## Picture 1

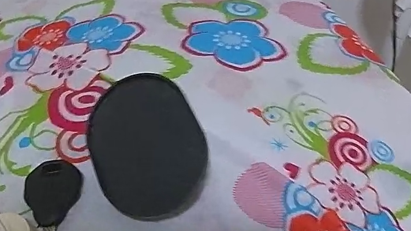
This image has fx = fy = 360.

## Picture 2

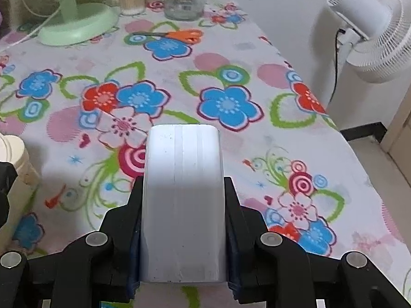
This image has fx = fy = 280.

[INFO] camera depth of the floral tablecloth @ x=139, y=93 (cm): 37
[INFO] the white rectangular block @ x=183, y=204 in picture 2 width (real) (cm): 3
